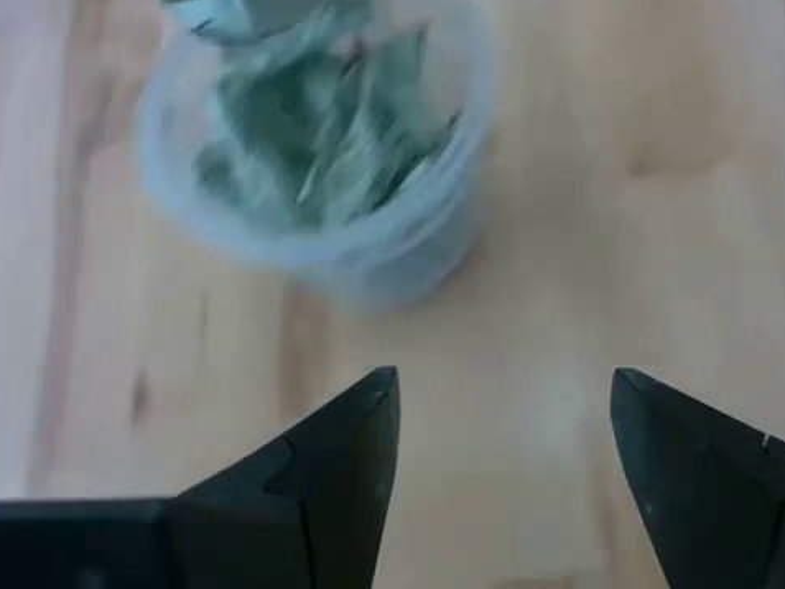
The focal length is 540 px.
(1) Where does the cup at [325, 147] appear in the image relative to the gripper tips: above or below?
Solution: The cup at [325, 147] appears above the gripper tips in the image.
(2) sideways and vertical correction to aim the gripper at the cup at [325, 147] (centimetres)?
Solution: Translate 5.0 cm left and 4.4 cm up.
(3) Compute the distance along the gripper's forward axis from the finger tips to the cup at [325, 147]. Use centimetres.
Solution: It's 6.7 cm.
